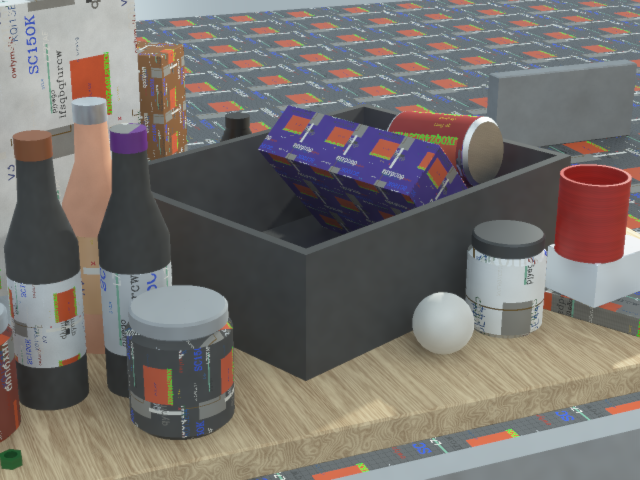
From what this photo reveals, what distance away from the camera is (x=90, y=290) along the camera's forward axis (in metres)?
1.09

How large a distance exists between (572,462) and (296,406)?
0.35 meters

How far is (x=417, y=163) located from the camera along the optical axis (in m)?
1.18

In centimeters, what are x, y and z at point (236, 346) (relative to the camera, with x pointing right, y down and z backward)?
(-7.8, 9.9, -112.3)

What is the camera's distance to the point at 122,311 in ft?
3.30

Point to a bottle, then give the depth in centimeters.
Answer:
(44, 284), 97.3 centimeters

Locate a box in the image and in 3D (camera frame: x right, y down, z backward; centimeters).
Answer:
[595, 277], at (26.3, 3.6, -115.2)

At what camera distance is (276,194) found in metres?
1.40

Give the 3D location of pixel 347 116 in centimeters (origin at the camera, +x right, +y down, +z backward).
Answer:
(3.3, -14.8, -145.3)

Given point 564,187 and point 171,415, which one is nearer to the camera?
point 171,415

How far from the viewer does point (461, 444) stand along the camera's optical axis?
2133 millimetres

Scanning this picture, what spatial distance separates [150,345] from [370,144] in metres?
0.38

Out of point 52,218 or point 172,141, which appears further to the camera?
point 172,141

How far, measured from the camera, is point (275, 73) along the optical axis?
15.453ft

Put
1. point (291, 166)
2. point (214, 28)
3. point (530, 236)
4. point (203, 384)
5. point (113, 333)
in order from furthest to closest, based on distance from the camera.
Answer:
point (214, 28)
point (291, 166)
point (530, 236)
point (113, 333)
point (203, 384)

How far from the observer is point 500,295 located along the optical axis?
3.693ft

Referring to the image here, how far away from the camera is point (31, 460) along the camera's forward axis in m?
0.94

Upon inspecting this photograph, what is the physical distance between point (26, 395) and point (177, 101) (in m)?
0.43

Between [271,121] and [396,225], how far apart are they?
3.00m
